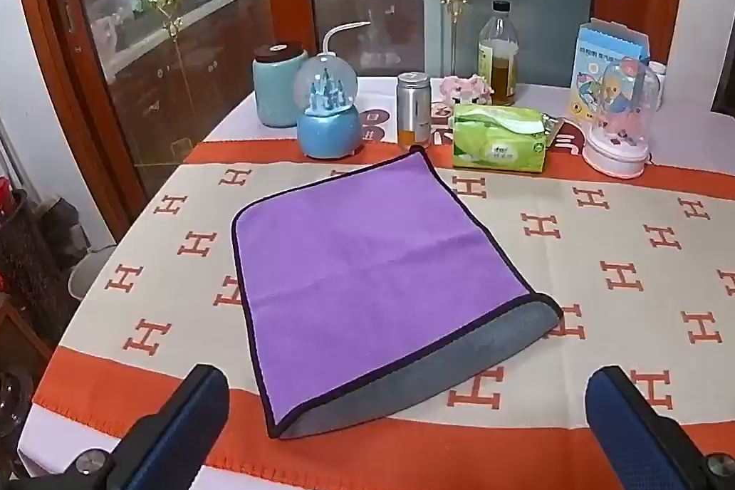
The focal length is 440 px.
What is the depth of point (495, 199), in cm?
57.4
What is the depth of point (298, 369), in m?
0.387
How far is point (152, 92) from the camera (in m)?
1.063
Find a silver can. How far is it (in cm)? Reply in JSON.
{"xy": [414, 93], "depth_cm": 61.6}
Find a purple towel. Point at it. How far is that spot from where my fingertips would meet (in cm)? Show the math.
Where the fingertips would meet: pixel (402, 361), depth ~ 13.1 cm
Purple towel: pixel (379, 296), depth ~ 45.3 cm
Ahead = object depth - fingertip depth = 45.3 - 13.1 = 32.2 cm
Right of the fingertips ~ -2.4 cm
Down from the fingertips ~ 1.7 cm
Straight-line distance = sqrt(ahead**2 + right**2 + down**2) = sqrt(32.2**2 + (-2.4)**2 + 1.7**2) = 32.3 cm
